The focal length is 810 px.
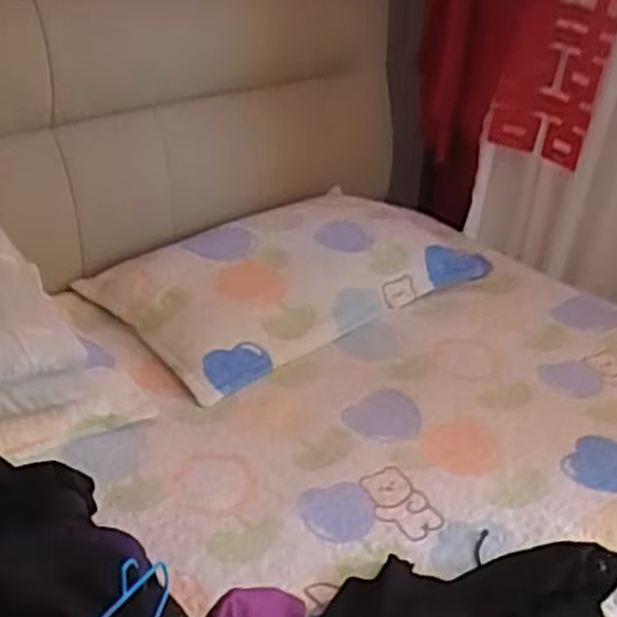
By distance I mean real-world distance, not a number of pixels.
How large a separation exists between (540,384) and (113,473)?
800 millimetres

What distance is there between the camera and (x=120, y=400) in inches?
51.93

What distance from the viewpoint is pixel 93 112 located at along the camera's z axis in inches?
66.79

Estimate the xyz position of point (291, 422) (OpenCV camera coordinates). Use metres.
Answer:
(-0.030, 0.196, 1.369)

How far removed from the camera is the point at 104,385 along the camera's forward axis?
1331 mm

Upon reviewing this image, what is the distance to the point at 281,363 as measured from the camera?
1529 millimetres

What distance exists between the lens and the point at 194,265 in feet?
5.286

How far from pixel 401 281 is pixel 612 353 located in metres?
0.427

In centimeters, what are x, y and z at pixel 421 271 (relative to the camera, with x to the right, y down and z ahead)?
(22.6, -6.1, 175.7)

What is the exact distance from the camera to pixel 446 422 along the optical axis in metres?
1.405

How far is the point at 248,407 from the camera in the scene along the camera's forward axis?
139.0cm

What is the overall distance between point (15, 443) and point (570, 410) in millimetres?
939

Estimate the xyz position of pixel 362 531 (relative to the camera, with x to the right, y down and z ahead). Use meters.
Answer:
(0.077, 0.319, 1.133)

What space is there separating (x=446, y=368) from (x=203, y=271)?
1.626ft

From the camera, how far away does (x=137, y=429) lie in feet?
4.243

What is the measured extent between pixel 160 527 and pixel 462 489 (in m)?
0.462

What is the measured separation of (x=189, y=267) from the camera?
1.593m

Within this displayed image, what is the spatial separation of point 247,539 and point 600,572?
18.27 inches
